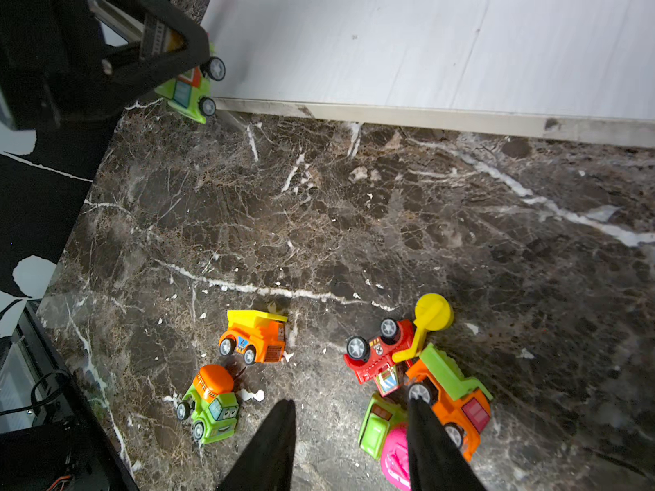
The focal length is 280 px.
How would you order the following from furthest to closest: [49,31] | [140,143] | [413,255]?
[140,143]
[413,255]
[49,31]

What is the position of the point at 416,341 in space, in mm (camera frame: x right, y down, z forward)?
(52, 52, 155)

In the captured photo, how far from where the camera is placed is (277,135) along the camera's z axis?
0.29 meters

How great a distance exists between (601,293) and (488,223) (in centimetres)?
6.5

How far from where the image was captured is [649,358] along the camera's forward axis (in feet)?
0.40

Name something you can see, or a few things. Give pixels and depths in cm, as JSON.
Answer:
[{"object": "green mixer", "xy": [210, 403], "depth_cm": 22.1}, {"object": "red vehicle", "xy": [376, 352], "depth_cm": 15.9}, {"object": "green bed", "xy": [455, 382], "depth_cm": 13.8}, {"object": "orange-and-yellow dump truck", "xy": [255, 336], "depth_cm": 21.1}, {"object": "green-and-pink vehicle", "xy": [378, 429], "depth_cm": 14.8}, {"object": "green truck", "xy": [187, 91], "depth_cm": 19.8}]

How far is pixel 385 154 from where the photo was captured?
22.1 cm

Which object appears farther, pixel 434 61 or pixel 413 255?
pixel 413 255

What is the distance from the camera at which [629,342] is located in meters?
0.12

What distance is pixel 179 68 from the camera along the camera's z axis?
0.17m

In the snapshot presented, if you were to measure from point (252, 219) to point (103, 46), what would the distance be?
0.16 m

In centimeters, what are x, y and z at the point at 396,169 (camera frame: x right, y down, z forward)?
(5.5, -5.5, 21.3)

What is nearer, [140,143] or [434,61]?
[434,61]

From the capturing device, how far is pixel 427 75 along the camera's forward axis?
0.14 m

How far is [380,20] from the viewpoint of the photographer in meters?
0.17

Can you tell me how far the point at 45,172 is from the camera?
48.9 cm

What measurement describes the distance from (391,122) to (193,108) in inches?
5.48

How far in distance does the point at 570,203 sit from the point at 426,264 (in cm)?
8.8
